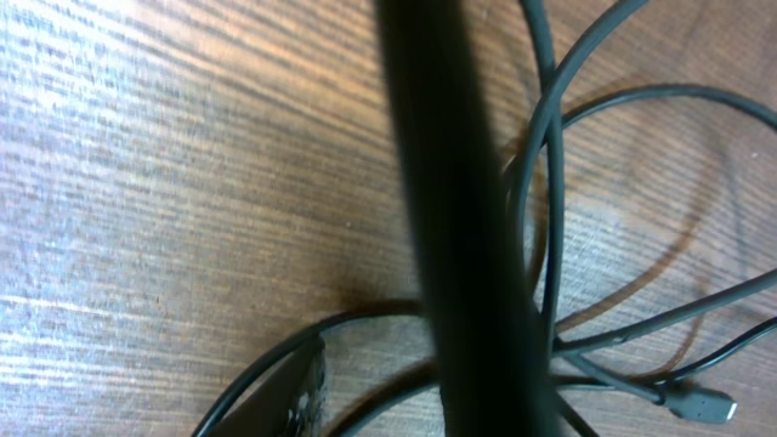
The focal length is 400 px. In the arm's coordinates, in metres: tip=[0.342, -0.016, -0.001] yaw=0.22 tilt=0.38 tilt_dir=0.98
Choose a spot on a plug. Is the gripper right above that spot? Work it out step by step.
Plug: pixel (697, 404)
Where the gripper would land: (371, 332)
Error right in the image ≈ 0.128 m
Error up in the image ≈ -0.047 m
Image right, in the arm's axes = (cos(yaw), sin(yaw)) = (cos(0.22), sin(0.22)) = (0.976, 0.218)
Image up, in the arm's axes = (-sin(yaw), cos(yaw)) = (-0.218, 0.976)
Move = error right · image right + error up · image up = 0.128 · (0.976, 0.218) + (-0.047) · (-0.218, 0.976) = (0.135, -0.018) m
New position = tip + move = (0.342, -0.016) + (0.135, -0.018) = (0.477, -0.034) m
Length of the move = √(0.135² + (-0.018)²) = 0.136 m
Lined up (within 0.02 m)? 0.136 ≥ 0.02, so no
